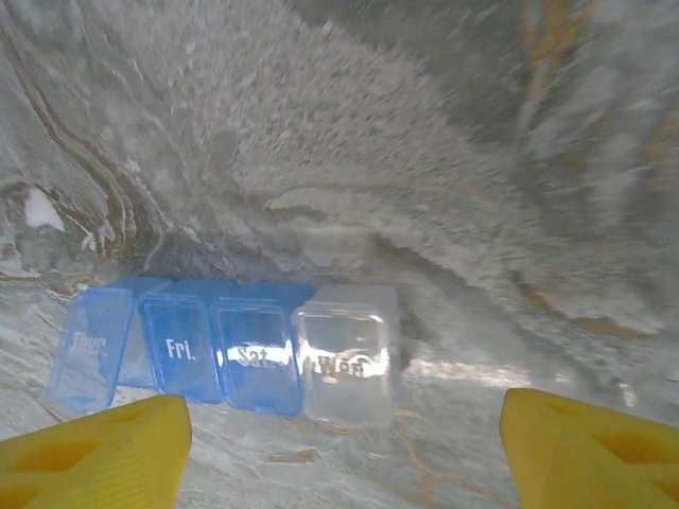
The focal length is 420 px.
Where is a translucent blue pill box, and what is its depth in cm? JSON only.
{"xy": [100, 354], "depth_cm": 13.9}
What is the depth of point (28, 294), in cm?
19.4
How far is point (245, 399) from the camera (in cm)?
13.5
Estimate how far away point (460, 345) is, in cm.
13.1
